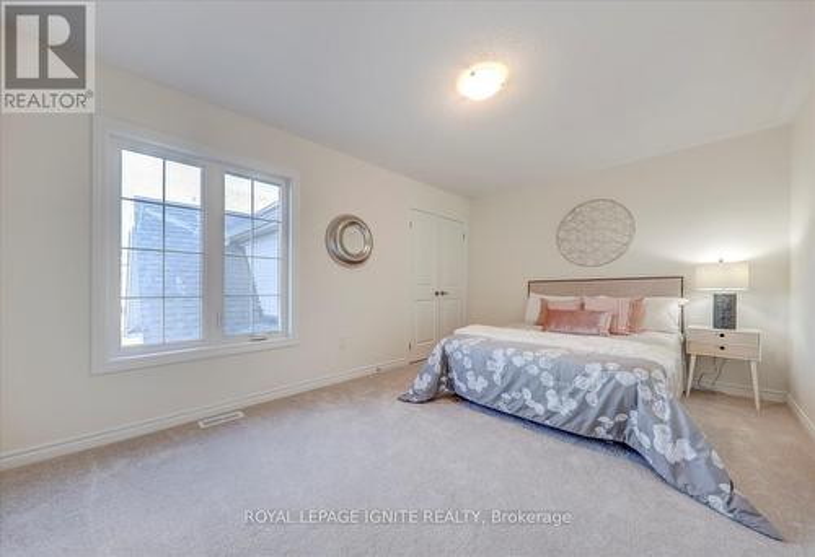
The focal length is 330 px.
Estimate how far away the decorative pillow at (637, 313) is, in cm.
326.6
